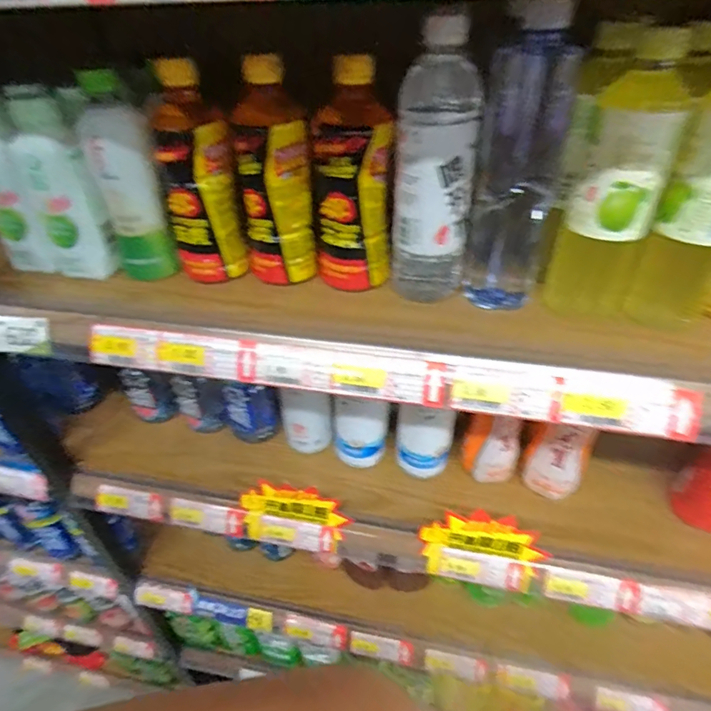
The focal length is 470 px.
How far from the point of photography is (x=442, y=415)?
566 mm

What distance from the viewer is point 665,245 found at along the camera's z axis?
1.287 feet

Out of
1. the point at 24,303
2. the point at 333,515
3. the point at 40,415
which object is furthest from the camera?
the point at 40,415

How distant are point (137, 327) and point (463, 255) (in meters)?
0.312

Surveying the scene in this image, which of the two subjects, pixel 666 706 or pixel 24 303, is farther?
pixel 666 706

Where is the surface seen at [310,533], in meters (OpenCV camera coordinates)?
(-0.055, 0.219, 0.585)

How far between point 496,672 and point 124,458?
644 millimetres

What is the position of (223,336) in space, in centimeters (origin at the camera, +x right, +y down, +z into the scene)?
(-11.9, -1.7, 42.8)

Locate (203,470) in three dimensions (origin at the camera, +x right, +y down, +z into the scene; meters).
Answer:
(-0.218, 0.164, 0.679)

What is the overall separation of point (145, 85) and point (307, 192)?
0.148 meters

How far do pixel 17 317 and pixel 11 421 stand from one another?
24.8 centimetres

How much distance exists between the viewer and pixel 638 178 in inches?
13.61

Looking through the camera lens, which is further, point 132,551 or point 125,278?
point 132,551

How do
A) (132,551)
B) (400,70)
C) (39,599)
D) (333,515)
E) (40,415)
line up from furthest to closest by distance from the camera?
(39,599), (132,551), (40,415), (333,515), (400,70)

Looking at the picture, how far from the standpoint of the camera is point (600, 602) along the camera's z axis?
0.529 metres

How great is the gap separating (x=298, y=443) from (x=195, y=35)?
0.465 metres

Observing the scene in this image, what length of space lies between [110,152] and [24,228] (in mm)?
139

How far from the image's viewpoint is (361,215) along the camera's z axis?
0.426 metres

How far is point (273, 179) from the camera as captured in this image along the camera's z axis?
0.413m

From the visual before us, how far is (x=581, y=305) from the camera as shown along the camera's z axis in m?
0.442

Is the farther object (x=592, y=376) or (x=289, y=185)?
(x=289, y=185)

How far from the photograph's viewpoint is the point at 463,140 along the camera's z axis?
1.200ft

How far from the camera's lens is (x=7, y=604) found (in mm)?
1043
